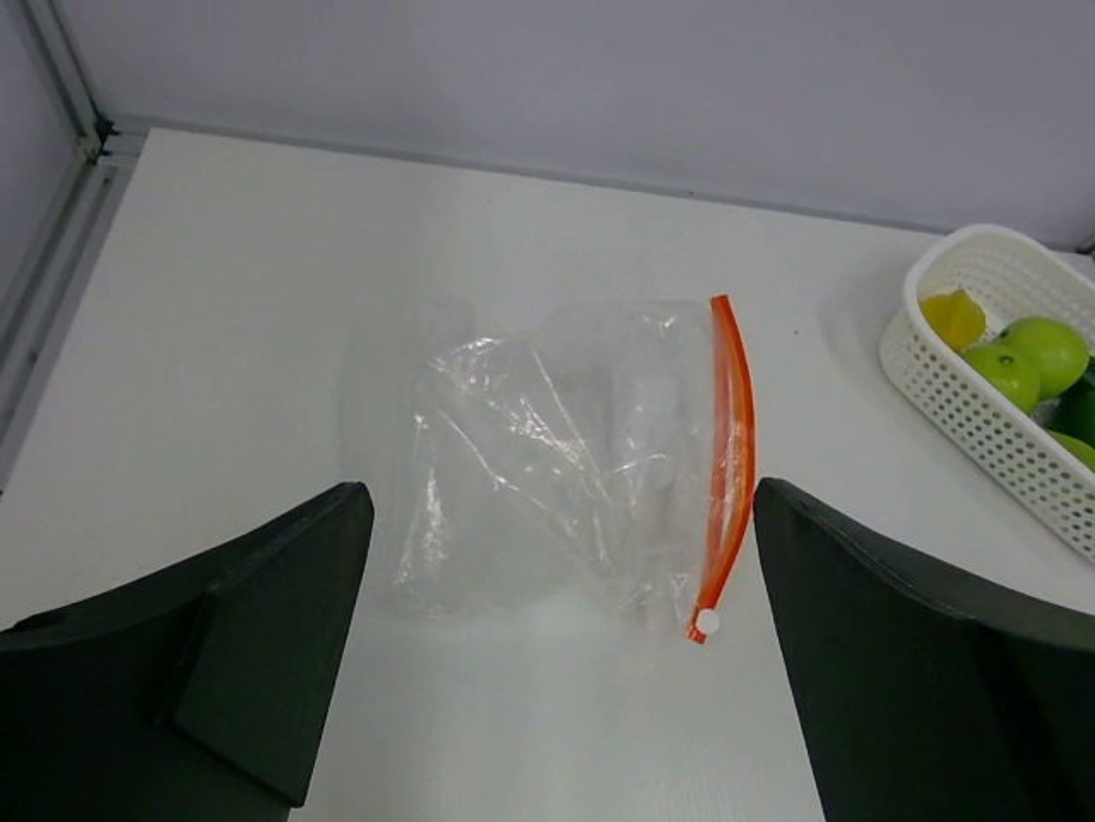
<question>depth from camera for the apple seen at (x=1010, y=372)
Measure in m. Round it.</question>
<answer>It's 0.58 m away.</answer>
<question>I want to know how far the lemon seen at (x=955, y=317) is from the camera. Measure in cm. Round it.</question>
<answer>The lemon seen at (x=955, y=317) sits about 65 cm away.</answer>
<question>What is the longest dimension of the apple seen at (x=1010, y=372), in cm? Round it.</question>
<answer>I'd say 7 cm.</answer>
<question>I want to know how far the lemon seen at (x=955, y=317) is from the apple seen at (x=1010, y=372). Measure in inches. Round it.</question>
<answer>approx 3 in</answer>
